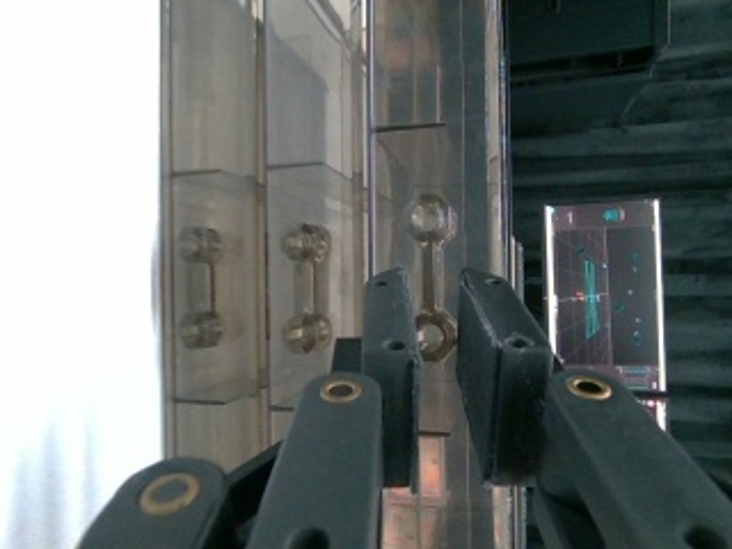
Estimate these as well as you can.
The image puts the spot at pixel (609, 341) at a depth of 149.7 centimetres.
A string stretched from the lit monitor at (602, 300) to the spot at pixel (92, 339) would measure 159.1 centimetres.
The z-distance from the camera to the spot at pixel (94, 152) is 13.8 centimetres.
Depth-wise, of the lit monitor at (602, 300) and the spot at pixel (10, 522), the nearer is the spot at pixel (10, 522).
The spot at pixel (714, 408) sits 173.9 centimetres from the camera.
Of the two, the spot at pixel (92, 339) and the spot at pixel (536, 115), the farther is the spot at pixel (536, 115).
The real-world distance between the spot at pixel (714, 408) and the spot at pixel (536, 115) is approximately 124.3 centimetres.
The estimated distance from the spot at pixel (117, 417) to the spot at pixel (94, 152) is 7.4 centimetres.
